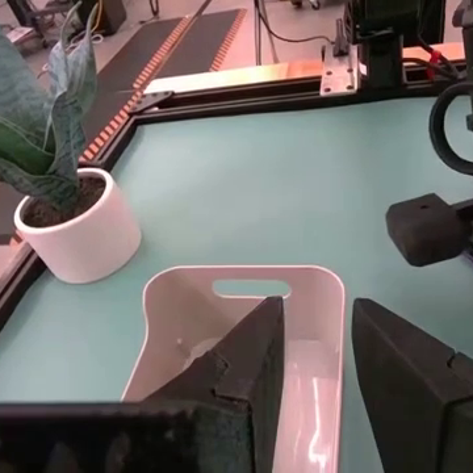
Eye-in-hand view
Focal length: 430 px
the potted plant distance along gripper axis (m) = 0.261
the white tray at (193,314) distance along gripper axis (m) = 0.207
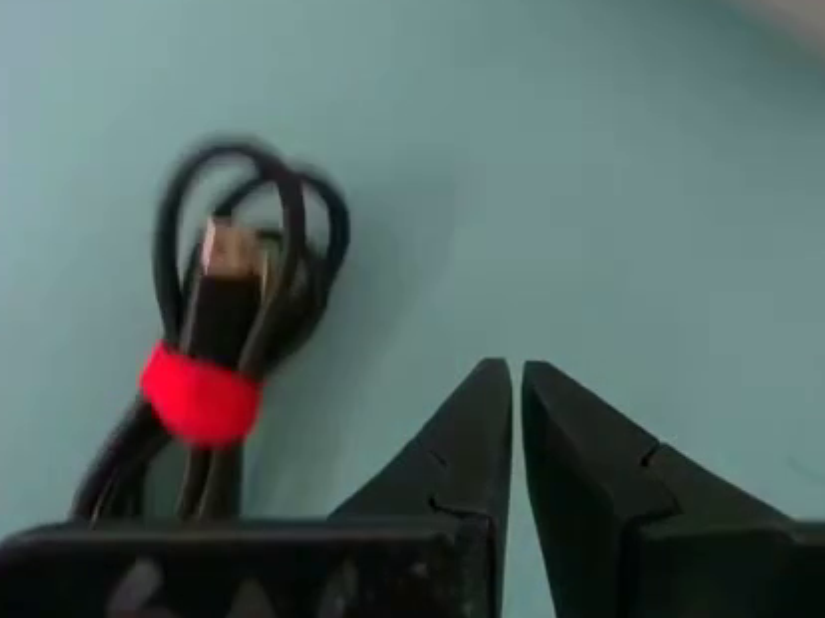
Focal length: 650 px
the red strap distance along gripper axis (m) = 0.046
